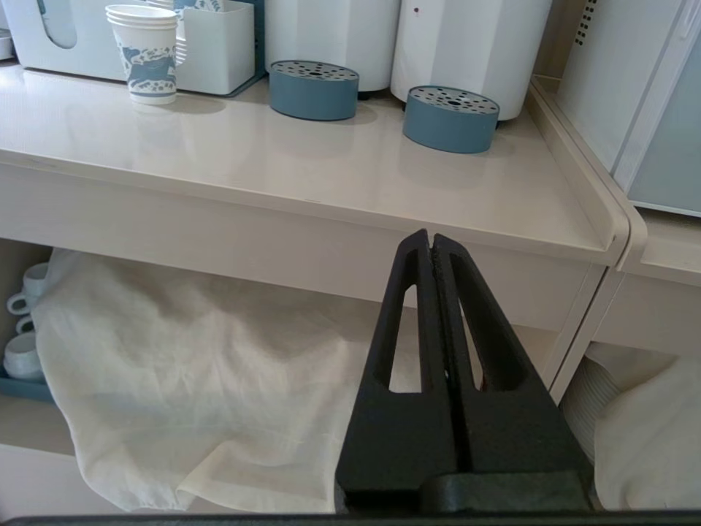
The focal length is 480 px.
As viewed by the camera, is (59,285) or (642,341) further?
(59,285)

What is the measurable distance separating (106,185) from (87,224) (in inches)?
2.25

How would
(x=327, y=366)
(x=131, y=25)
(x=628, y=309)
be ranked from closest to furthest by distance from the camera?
(x=628, y=309) < (x=131, y=25) < (x=327, y=366)

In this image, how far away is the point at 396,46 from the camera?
68.9 centimetres

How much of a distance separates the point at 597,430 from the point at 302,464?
44.1 centimetres

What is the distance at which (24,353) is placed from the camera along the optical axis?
791 mm

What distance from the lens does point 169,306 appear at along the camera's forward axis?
0.750 meters

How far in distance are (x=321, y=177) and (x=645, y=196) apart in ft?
1.072

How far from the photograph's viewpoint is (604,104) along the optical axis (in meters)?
0.535

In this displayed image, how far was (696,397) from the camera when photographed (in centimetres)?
59.8

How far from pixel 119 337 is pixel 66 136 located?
34.8 centimetres

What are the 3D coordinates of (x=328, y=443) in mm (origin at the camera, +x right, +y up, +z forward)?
(-31, -261, 691)

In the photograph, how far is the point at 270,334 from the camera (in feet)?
2.295

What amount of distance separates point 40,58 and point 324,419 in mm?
615

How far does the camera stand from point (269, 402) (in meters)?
0.711

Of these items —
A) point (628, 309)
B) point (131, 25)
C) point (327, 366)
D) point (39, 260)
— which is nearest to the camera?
point (628, 309)

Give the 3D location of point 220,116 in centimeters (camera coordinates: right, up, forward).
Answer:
(-15.7, 17.8, 59.1)

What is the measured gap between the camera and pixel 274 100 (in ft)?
2.066

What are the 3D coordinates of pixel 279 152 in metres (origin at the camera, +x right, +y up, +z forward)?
(-0.075, 0.119, 0.517)

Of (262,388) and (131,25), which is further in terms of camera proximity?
(262,388)

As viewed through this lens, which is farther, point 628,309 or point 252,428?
point 252,428

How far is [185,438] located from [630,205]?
696mm

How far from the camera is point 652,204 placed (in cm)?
45.9
